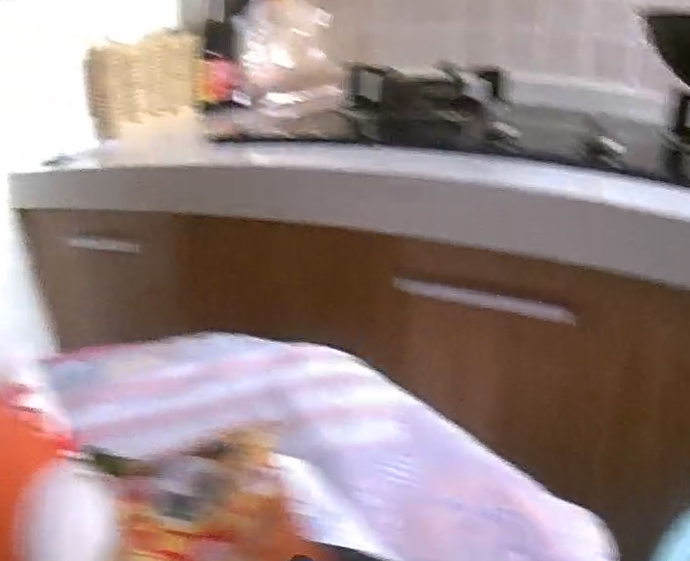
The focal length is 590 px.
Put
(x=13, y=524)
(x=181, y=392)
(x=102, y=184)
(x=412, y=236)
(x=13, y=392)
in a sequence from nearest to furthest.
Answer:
1. (x=13, y=524)
2. (x=13, y=392)
3. (x=181, y=392)
4. (x=412, y=236)
5. (x=102, y=184)

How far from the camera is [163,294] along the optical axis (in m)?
0.67

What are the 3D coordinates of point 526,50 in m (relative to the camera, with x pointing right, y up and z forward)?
(0.271, 0.392, 0.905)

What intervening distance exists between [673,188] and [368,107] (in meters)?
0.42

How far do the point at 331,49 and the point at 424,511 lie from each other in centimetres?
97.6

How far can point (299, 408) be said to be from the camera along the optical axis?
356 mm

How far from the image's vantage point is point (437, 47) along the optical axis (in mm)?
982

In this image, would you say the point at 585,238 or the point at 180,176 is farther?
the point at 180,176

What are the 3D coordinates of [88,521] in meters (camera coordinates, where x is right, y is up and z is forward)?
(-0.103, -0.082, 0.199)

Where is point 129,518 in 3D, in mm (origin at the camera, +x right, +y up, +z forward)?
(-94, -89, 220)

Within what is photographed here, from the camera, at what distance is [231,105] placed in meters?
0.99

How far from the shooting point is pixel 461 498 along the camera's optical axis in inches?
11.25

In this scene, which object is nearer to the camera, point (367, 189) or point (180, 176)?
point (367, 189)

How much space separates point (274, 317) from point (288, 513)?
1.269 ft

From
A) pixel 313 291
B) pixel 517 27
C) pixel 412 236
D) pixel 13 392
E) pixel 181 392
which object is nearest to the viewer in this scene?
pixel 13 392

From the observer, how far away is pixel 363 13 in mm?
1029

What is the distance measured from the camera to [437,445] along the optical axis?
12.79 inches

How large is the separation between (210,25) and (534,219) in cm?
77.1

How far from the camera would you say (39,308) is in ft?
2.71

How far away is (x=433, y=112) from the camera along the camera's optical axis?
0.69 metres

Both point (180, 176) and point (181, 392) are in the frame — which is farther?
point (180, 176)

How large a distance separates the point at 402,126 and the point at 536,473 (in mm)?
371

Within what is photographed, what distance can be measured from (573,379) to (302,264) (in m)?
0.26
